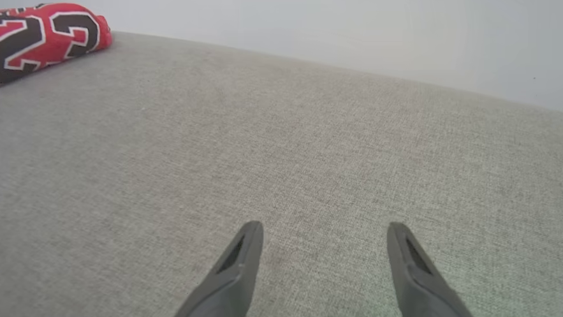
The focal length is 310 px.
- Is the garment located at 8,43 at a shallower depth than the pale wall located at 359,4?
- yes
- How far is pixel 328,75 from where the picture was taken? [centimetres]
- about 29.6 centimetres
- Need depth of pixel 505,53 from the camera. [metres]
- about 0.423 metres
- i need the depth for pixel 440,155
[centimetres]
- about 18.2 centimetres
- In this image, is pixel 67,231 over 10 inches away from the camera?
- no
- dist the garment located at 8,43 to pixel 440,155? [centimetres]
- about 35.7 centimetres
